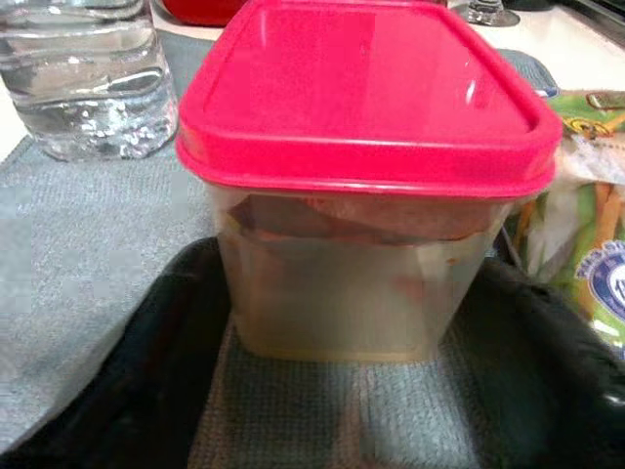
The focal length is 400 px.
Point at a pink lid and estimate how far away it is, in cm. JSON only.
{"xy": [362, 176], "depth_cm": 5.7}
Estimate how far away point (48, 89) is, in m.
0.127
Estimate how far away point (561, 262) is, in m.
0.096
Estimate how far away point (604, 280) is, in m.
0.088
